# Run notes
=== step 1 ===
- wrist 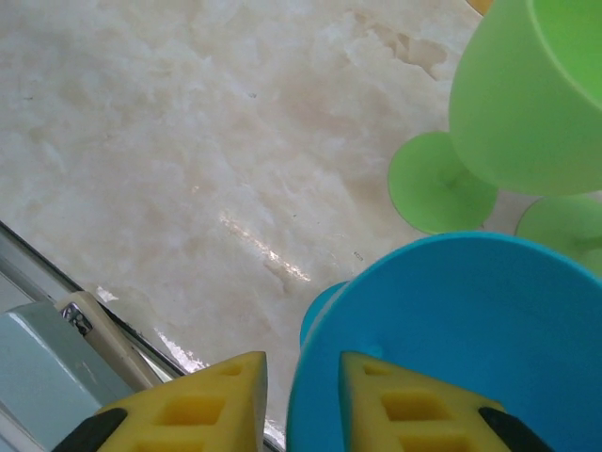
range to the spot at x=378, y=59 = 0.271m.
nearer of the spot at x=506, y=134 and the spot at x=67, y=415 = The spot at x=506, y=134.
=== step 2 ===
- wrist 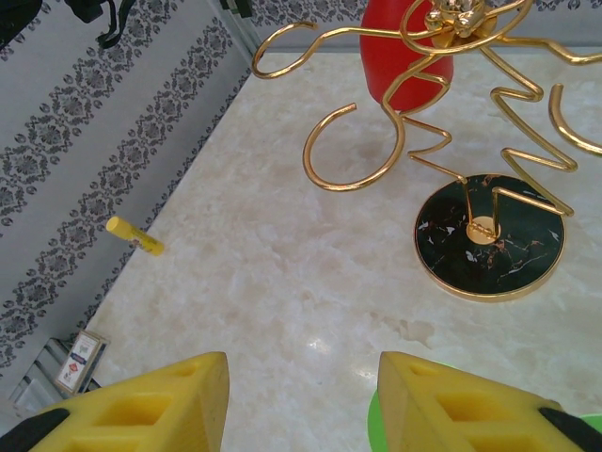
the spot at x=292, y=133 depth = 0.649m.
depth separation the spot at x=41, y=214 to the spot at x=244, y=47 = 0.225m.
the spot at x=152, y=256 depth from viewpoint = 0.658m.
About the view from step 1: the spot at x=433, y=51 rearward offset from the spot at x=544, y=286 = 0.169m.
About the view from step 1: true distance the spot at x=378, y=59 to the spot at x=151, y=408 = 0.272m.
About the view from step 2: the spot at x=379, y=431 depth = 0.240m.
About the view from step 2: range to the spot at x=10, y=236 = 0.582m.
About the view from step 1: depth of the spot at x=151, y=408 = 0.064m.
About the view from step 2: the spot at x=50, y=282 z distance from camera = 0.649m.
